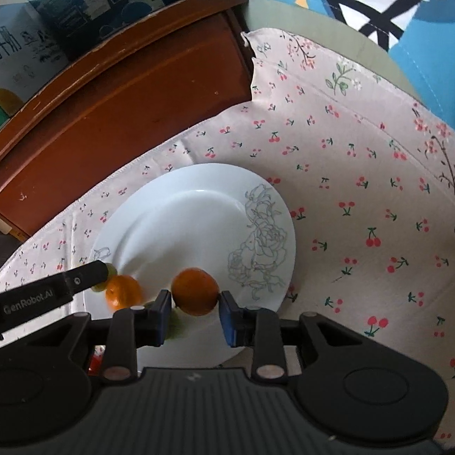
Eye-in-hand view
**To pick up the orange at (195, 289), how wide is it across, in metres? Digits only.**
0.027

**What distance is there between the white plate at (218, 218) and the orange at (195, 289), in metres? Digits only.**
0.109

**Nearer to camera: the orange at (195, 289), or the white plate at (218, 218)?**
orange

